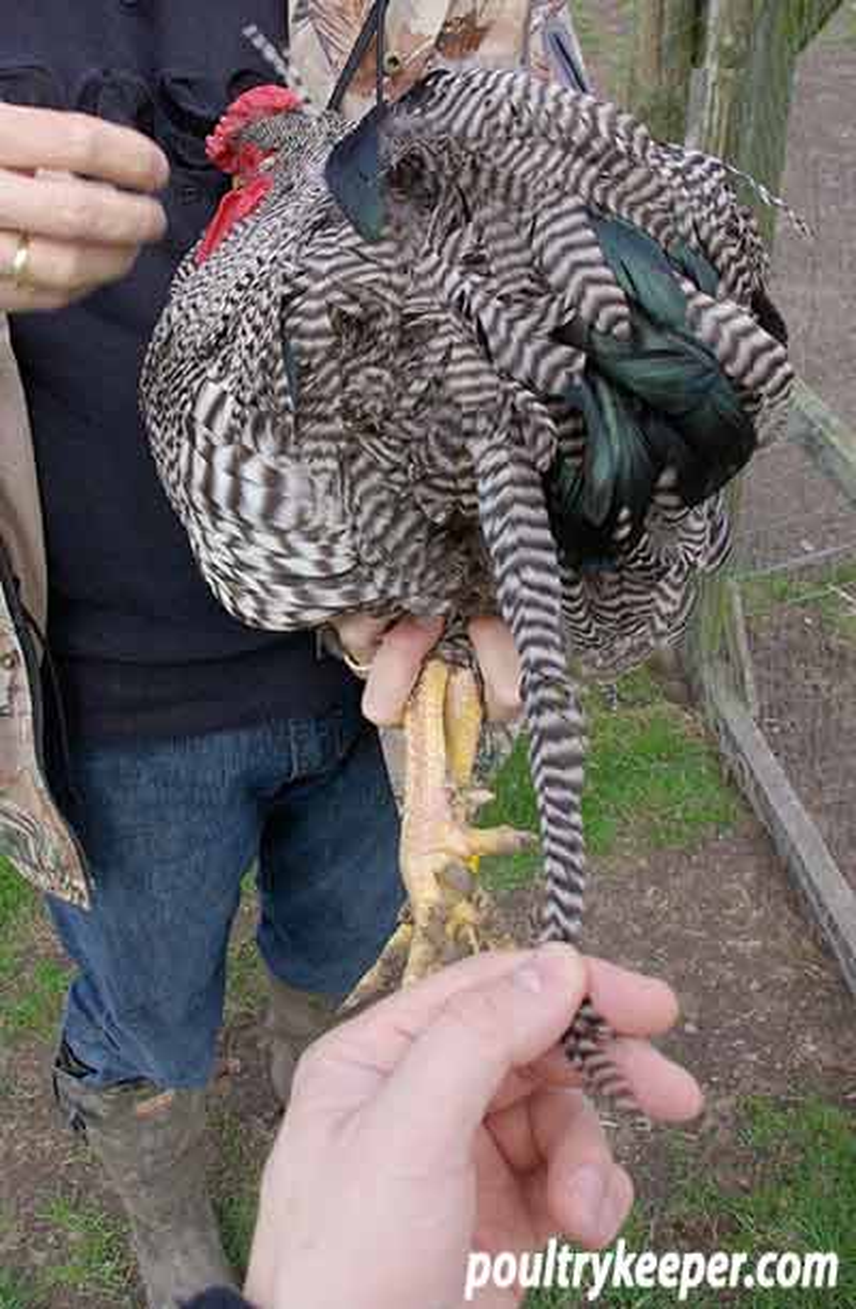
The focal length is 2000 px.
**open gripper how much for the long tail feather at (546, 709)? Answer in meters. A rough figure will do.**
Probably around 0.02 meters.

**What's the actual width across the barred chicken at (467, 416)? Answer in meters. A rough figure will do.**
0.30 meters

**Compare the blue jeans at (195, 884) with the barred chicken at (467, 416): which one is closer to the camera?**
The barred chicken is nearer the lens.

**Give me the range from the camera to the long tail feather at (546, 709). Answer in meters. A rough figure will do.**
It's about 0.87 meters away.

